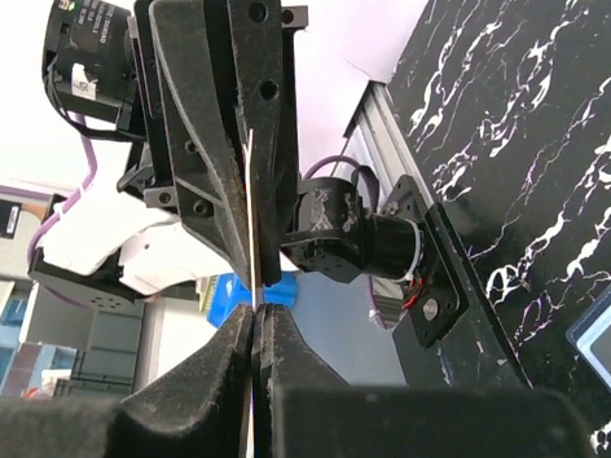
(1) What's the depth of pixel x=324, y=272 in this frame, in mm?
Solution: 476 mm from the camera.
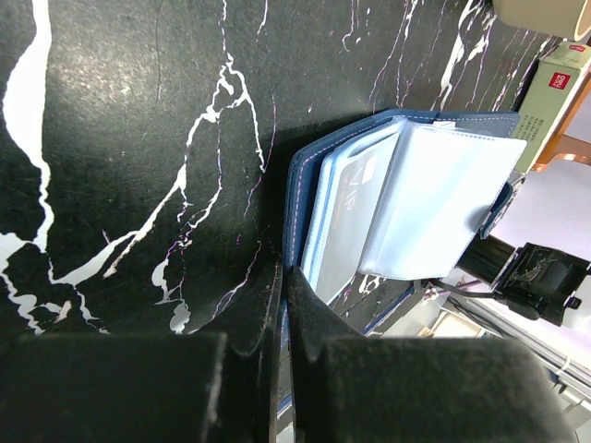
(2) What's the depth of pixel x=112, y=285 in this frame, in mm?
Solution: 100 mm from the camera.
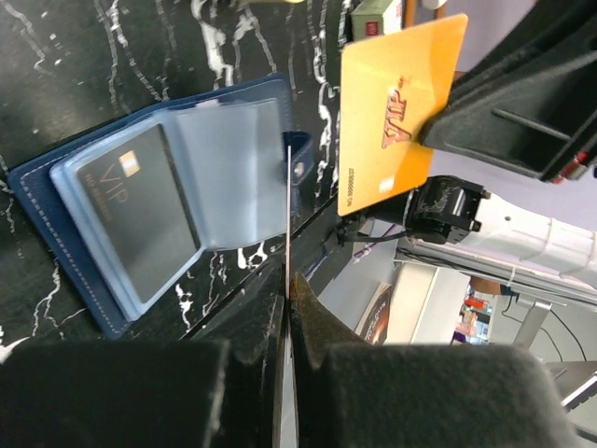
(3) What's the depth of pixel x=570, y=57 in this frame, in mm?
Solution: 155 mm from the camera.
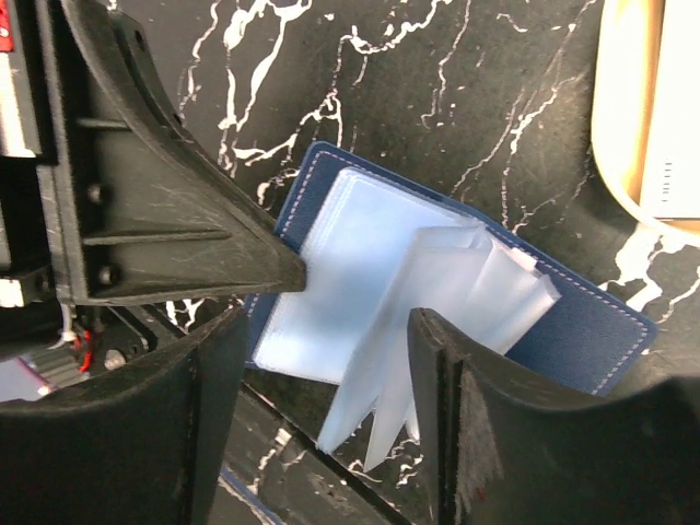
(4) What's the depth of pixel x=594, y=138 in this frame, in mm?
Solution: 142 mm from the camera.
